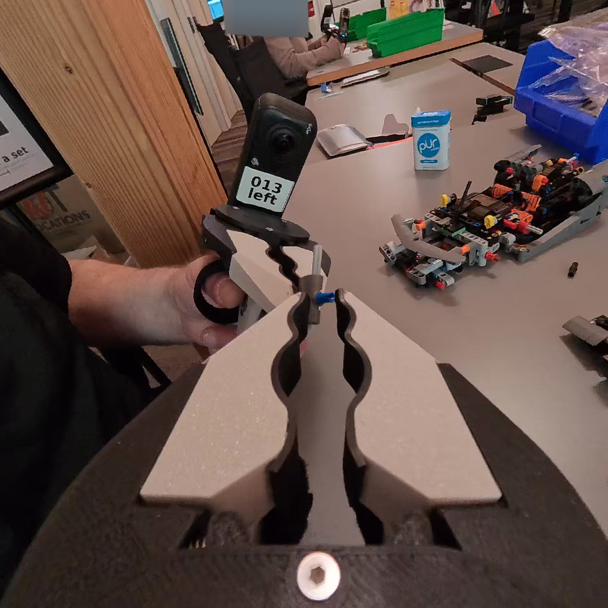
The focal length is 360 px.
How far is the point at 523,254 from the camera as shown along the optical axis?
1.074ft

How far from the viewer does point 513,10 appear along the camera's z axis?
382.7cm

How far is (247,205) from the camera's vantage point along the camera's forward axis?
0.299 metres

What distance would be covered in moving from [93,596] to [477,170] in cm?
57.2

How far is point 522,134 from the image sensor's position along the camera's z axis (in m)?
0.550

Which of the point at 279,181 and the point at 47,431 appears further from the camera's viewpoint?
the point at 279,181

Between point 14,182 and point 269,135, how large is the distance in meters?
0.648

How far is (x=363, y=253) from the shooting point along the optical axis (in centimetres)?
41.5

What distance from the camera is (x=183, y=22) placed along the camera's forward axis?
14.735ft

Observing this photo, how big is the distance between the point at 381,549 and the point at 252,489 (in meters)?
0.026

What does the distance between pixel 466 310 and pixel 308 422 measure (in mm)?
167

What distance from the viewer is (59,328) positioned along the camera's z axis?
286 mm

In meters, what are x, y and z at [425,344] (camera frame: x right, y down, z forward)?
(0.103, 0.034, 0.289)

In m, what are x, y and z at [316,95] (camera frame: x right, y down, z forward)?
(0.067, -0.851, 1.545)

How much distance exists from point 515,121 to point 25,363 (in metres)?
0.722

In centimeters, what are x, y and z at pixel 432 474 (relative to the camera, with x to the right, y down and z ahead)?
(2.5, 3.2, 6.4)

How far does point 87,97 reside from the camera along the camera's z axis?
559 mm

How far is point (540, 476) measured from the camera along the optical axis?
2.46 inches

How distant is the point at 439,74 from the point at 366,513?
4.952 ft
